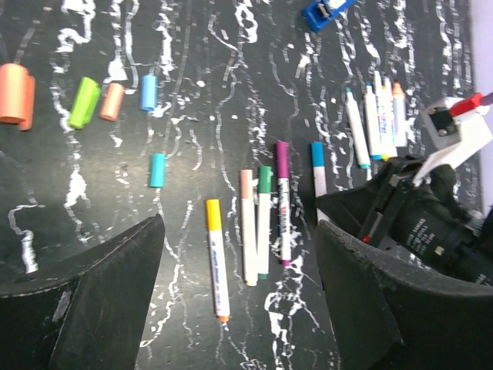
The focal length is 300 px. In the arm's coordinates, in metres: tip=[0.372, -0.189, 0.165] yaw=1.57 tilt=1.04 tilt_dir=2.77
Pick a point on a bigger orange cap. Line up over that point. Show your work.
Bigger orange cap: pixel (14, 93)
Going straight down, the gripper lands at: (154, 216)
Error right in the image: about -0.107 m
Error up in the image: about 0.089 m
Image right, in the arm's axes = (cos(yaw), sin(yaw)) = (cos(1.57), sin(1.57)) = (0.001, 1.000)
Image up, in the arm's axes = (-sin(yaw), cos(yaw)) = (-1.000, 0.001)
Move = error right * image right + error up * image up = -0.107 * (0.001, 1.000) + 0.089 * (-1.000, 0.001) = (-0.089, -0.107) m
Goal = tip + move = (0.372, -0.189) + (-0.089, -0.107) = (0.283, -0.296) m
Distance to move = sqrt((-0.089)^2 + (-0.107)^2) = 0.139 m
Already lined up (within 0.02 m)? 0.139 >= 0.02, so no
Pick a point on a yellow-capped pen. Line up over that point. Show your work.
Yellow-capped pen: pixel (217, 259)
Going straight down, the gripper lands at: (154, 216)
Error right in the image: about 0.060 m
Error up in the image: about -0.043 m
Image right, in the arm's axes = (cos(yaw), sin(yaw)) = (cos(1.57), sin(1.57)) = (0.001, 1.000)
Image up, in the arm's axes = (-sin(yaw), cos(yaw)) = (-1.000, 0.001)
Move = error right * image right + error up * image up = 0.060 * (0.001, 1.000) + (-0.043) * (-1.000, 0.001) = (0.043, 0.060) m
Goal = tip + move = (0.372, -0.189) + (0.043, 0.060) = (0.415, -0.129) m
Distance to move = sqrt(0.043^2 + 0.060^2) = 0.074 m
Already lined up (within 0.02 m)? 0.074 >= 0.02, so no
